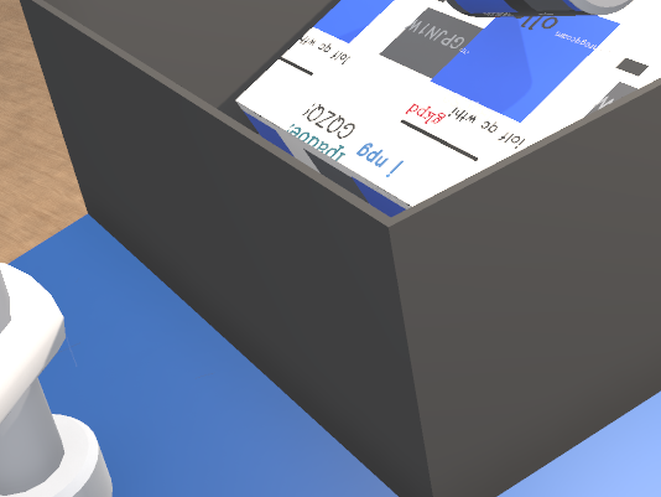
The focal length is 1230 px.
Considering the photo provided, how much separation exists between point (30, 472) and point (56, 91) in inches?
11.82

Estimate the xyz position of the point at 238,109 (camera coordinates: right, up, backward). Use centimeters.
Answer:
(-6.7, 10.1, -89.8)

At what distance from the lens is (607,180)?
0.539m

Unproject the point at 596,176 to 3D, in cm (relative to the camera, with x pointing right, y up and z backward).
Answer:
(11.3, 3.1, -53.4)

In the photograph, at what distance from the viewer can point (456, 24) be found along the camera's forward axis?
2.564ft

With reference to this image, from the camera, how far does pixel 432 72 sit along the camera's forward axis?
762 millimetres

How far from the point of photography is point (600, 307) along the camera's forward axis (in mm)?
572

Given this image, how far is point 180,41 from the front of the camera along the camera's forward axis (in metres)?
0.848

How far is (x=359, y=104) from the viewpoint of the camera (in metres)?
0.775

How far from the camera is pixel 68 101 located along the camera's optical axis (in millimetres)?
781

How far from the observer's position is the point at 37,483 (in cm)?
58.8

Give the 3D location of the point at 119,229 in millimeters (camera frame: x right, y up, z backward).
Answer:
(-140, 12, -813)

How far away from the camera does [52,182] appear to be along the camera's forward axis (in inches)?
114.18
